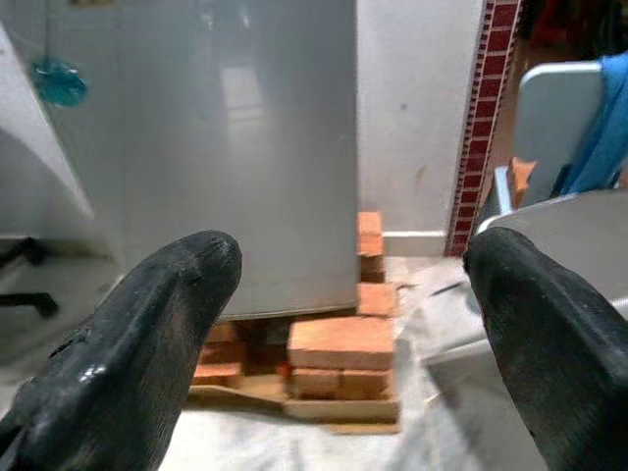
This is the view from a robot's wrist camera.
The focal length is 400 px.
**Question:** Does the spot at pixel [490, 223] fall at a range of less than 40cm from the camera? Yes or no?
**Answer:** no

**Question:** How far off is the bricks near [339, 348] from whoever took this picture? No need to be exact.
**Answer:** It's 78cm away.

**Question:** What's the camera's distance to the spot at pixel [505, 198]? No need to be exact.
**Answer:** 97cm from the camera.

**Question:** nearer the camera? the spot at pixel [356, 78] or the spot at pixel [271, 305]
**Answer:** That's the spot at pixel [356, 78].

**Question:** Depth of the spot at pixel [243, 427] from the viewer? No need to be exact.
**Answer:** Its depth is about 86cm.

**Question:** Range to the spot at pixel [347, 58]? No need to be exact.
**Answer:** Somewhere near 54cm.

